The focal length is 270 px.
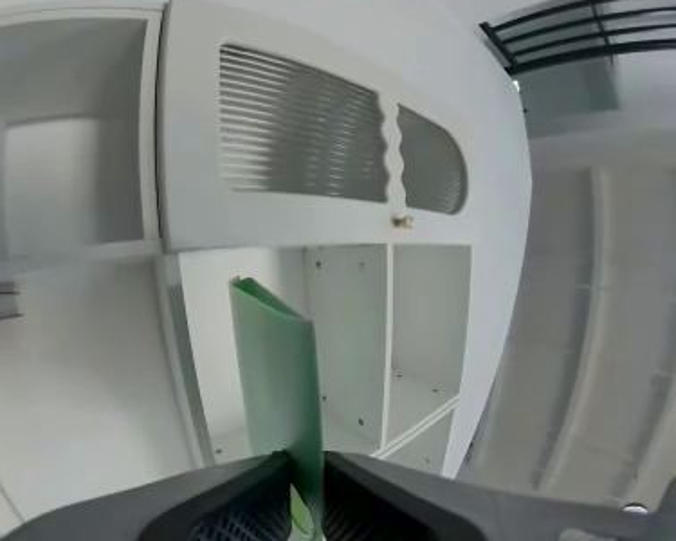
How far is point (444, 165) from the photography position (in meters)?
0.547

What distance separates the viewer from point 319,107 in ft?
1.136

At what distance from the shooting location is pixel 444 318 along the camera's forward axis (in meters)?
0.692

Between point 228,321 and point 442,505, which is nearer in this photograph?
point 442,505

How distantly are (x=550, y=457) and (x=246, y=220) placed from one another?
6096 millimetres

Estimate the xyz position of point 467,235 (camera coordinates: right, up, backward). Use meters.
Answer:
(0.291, 0.085, -0.597)

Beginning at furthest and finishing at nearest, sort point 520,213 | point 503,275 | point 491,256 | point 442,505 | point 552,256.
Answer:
point 552,256 → point 520,213 → point 503,275 → point 491,256 → point 442,505

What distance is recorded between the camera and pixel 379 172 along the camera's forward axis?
0.411 metres

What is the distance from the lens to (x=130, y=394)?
379 mm

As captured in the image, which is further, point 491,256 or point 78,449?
point 491,256

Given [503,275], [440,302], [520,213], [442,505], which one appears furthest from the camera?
[520,213]

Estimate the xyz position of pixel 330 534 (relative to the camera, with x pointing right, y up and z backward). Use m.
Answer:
(-0.001, -0.105, -0.078)

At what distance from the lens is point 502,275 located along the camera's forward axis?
1453 millimetres

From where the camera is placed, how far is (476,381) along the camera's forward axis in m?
1.362

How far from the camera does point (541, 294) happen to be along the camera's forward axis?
381.4 centimetres

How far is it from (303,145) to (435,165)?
306 millimetres

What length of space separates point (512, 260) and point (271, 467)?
1906 millimetres

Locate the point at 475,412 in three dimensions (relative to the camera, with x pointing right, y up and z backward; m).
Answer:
(0.870, -0.840, -1.450)

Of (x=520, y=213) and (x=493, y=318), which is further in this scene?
(x=520, y=213)

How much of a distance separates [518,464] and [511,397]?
1.471 metres

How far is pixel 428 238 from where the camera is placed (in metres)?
0.492

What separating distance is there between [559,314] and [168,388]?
4906mm

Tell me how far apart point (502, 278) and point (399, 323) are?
998 millimetres
